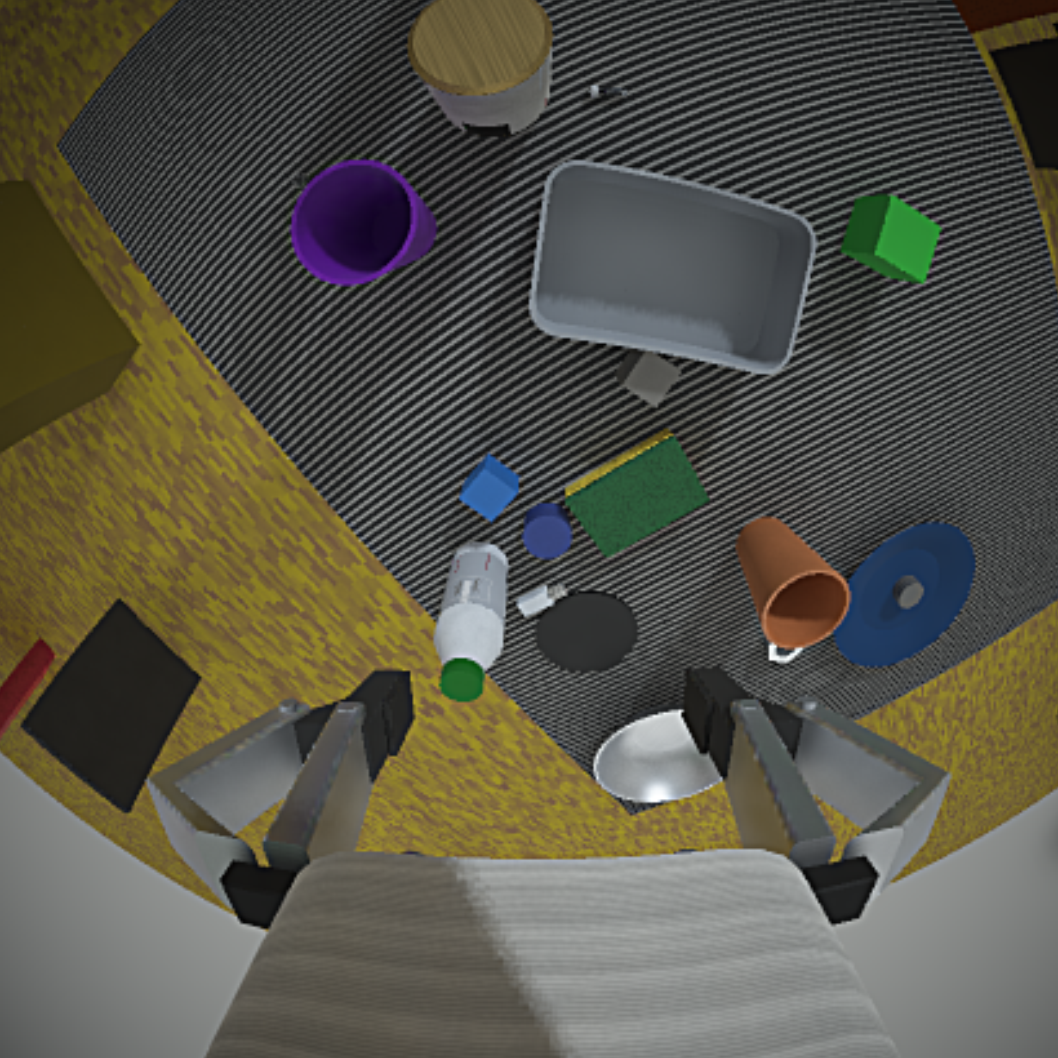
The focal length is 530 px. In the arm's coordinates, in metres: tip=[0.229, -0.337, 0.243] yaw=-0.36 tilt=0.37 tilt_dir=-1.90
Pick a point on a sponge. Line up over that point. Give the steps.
Sponge: at (636, 494)
Where the gripper would land: (542, 401)
Gap right in the picture ≈ 0.072 m
Gap up in the picture ≈ -0.067 m
Picture right, in the arm's axes = (cos(yaw), sin(yaw)) = (cos(-0.36), sin(-0.36)) = (0.936, -0.352)
Picture up, in the arm's axes = (-sin(yaw), cos(yaw)) = (0.352, 0.936)
Move = gap right × picture right + gap up × picture up = 0.072 × (0.936, -0.352) + (-0.067) × (0.352, 0.936) = (0.044, -0.088) m
New position = tip + move = (0.229, -0.337) + (0.044, -0.088) = (0.273, -0.425) m
Distance to move = √(0.044² + (-0.088)²) = 0.098 m
Lined up to begin with (within 0.02 m)? 0.098 ≥ 0.02, so no
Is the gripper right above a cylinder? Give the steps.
Cylinder: at (548, 530)
Where the gripper would land: (542, 401)
Gap right in the picture ≈ 0.004 m
Gap up in the picture ≈ -0.100 m
Picture right, in the arm's axes = (cos(yaw), sin(yaw)) = (cos(-0.36), sin(-0.36)) = (0.936, -0.352)
Picture up, in the arm's axes = (-sin(yaw), cos(yaw)) = (0.352, 0.936)
Move = gap right × picture right + gap up × picture up = 0.004 × (0.936, -0.352) + (-0.100) × (0.352, 0.936) = (-0.031, -0.095) m
New position = tip + move = (0.229, -0.337) + (-0.031, -0.095) = (0.198, -0.432) m
Distance to move = √((-0.031)² + (-0.095)²) = 0.100 m
Lined up (within 0.02 m)? 0.100 ≥ 0.02, so no
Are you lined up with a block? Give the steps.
Block: at (489, 489)
Where the gripper would land: (542, 401)
Gap right in the picture ≈ -0.041 m
Gap up in the picture ≈ -0.059 m
Picture right, in the arm's axes = (cos(yaw), sin(yaw)) = (cos(-0.36), sin(-0.36)) = (0.936, -0.352)
Picture up, in the arm's axes = (-sin(yaw), cos(yaw)) = (0.352, 0.936)
Move = gap right × picture right + gap up × picture up = -0.041 × (0.936, -0.352) + (-0.059) × (0.352, 0.936) = (-0.059, -0.041) m
New position = tip + move = (0.229, -0.337) + (-0.059, -0.041) = (0.170, -0.378) m
Distance to move = √((-0.059)² + (-0.041)²) = 0.072 m
Lined up (within 0.02 m)? 0.072 ≥ 0.02, so no
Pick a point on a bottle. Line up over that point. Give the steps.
Bottle: at (470, 620)
Where the gripper would land: (542, 401)
Gap right in the picture ≈ -0.051 m
Gap up in the picture ≈ -0.125 m
Picture right, in the arm's axes = (cos(yaw), sin(yaw)) = (cos(-0.36), sin(-0.36)) = (0.936, -0.352)
Picture up, in the arm's axes = (-sin(yaw), cos(yaw)) = (0.352, 0.936)
Move = gap right × picture right + gap up × picture up = -0.051 × (0.936, -0.352) + (-0.125) × (0.352, 0.936) = (-0.092, -0.099) m
New position = tip + move = (0.229, -0.337) + (-0.092, -0.099) = (0.137, -0.436) m
Distance to move = √((-0.092)² + (-0.099)²) = 0.135 m
Lined up to begin with (within 0.02 m)? 0.135 ≥ 0.02, so no
